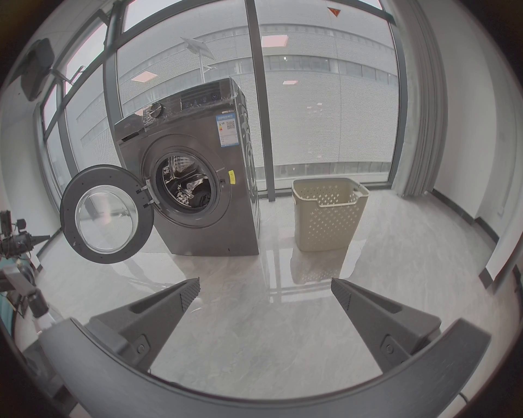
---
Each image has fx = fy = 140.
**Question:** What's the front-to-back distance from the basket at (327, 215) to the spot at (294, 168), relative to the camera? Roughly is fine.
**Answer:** 66 cm

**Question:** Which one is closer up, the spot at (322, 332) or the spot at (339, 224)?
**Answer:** the spot at (322, 332)

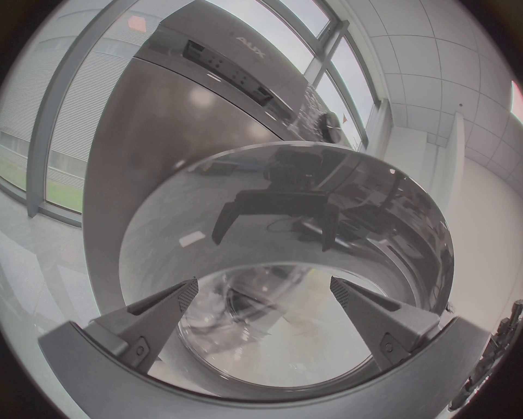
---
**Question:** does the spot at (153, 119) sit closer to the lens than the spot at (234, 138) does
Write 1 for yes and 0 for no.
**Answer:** 1

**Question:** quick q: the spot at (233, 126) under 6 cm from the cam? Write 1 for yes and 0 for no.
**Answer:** 0

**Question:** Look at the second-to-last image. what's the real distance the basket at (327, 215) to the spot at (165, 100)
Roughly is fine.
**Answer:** 81 cm

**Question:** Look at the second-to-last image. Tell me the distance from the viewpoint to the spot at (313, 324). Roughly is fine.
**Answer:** 44 cm

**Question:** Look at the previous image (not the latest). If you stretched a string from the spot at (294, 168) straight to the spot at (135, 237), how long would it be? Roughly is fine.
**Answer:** 128 cm

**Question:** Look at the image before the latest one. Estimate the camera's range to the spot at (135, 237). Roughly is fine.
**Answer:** 53 cm

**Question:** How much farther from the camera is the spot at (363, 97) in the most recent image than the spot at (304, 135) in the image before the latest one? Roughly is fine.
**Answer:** 27 cm

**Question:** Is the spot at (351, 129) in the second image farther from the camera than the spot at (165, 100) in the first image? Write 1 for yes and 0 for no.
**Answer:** 1

